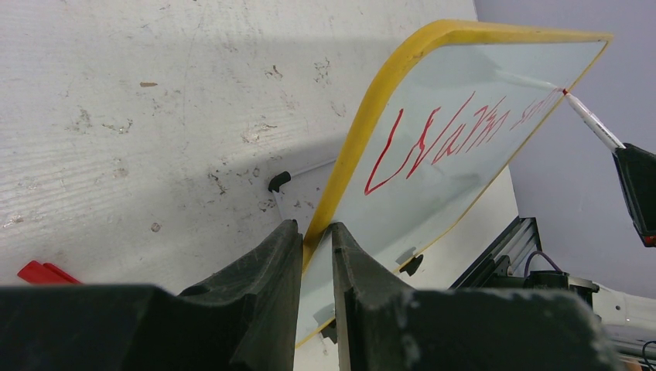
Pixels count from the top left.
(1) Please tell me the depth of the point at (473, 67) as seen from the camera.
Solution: The point at (473, 67) sits about 13.6 cm away.
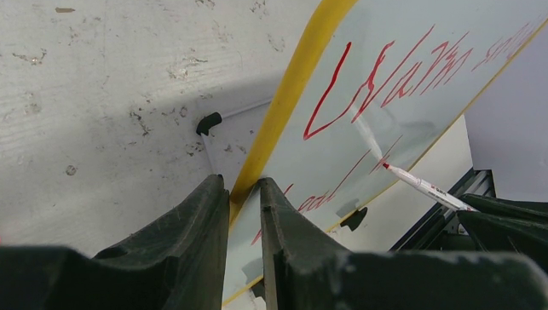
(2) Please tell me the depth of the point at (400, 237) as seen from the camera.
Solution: The point at (400, 237) sits about 54.6 cm away.
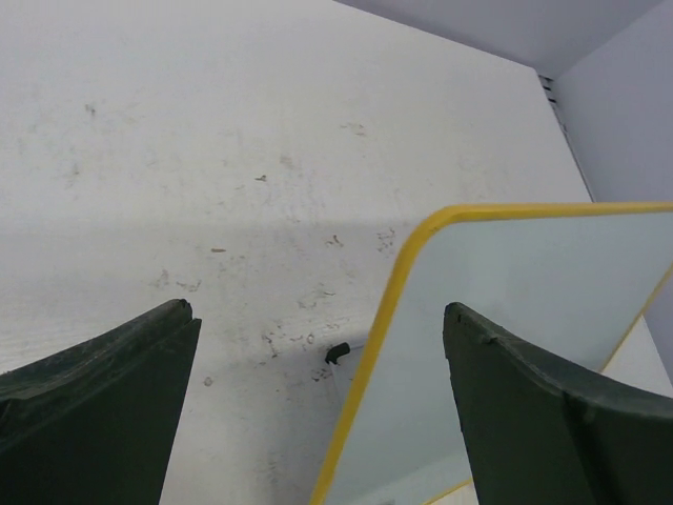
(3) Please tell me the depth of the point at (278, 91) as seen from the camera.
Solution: The point at (278, 91) sits about 50.2 cm away.
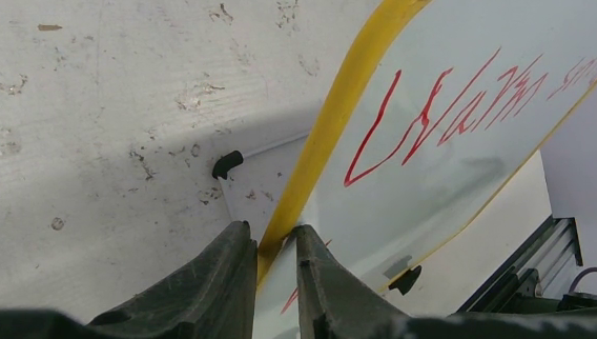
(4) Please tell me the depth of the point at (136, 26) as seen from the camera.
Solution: The point at (136, 26) sits about 28.6 cm away.
